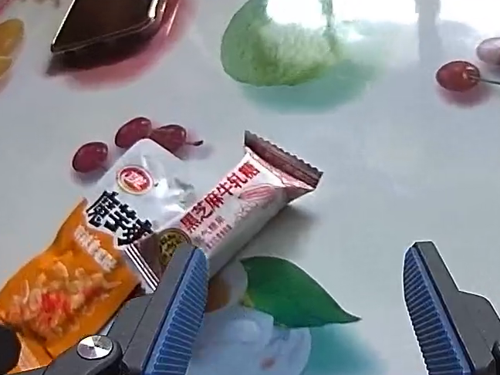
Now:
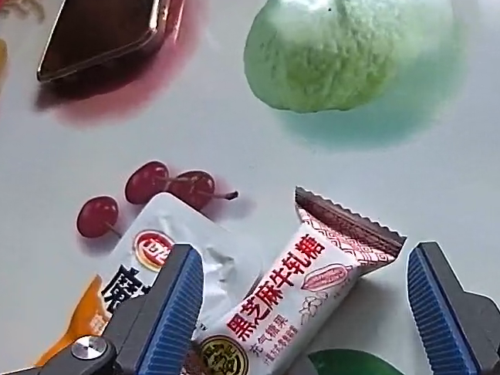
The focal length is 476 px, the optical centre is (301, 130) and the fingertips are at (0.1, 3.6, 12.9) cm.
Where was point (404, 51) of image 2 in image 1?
[345, 45]
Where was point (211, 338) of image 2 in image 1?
[166, 230]
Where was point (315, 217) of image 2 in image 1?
[257, 154]
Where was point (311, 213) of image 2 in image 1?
[254, 151]
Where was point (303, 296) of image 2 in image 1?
[239, 203]
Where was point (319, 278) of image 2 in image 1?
[252, 191]
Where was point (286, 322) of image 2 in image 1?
[224, 220]
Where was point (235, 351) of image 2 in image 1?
[183, 240]
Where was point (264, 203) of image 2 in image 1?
[221, 148]
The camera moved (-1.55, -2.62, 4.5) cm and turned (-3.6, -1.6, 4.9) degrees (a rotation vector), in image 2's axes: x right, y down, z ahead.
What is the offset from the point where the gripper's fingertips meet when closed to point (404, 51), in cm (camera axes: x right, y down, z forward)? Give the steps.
In image 1: (345, 45)
Lens distortion: small
Without the rotation = (345, 45) rotated by (3.6, 1.6, -4.9) degrees = (350, 9)
Shift in x = 350 - 404 = -54 px
Pixels from centre = 350 - 301 = 49 px
Depth = (focal length * move right - pixels from centre * move ahead) / shift = (476 * (-1.55) - 49 * 4.5) / (-54) = (-737.8 - 220.5) / (-54) = -958.3 / (-54) = 17.7 cm
Right of the camera = (x - centre x) * depth / focal length = (404 - 301) * 17.7 / 476 = 3.8 cm
Down from the camera = (y - centre y) * depth / focal length = (51 - 130) * 17.7 / 476 = -2.9 cm
From the fingertips = (right, down, depth) - fingertips = (3.8, -2.9, 17.7) - (0.1, 3.6, 12.9) = (3.7, -6.5, 4.8) cm
Between the fingers? no
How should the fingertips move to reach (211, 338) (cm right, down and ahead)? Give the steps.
In image 1: (166, 230)
Lens distortion: too large to triangulate
Depth: about 11.4 cm
Right of the camera: about -2.4 cm
Down from the camera: about 5.4 cm
From the fingertips = (right, down, depth) - fingertips = (-2.4, 5.4, 11.4) - (0.1, 3.6, 12.9) = (-2.5, 1.8, -1.5) cm
Between the fingers? maybe
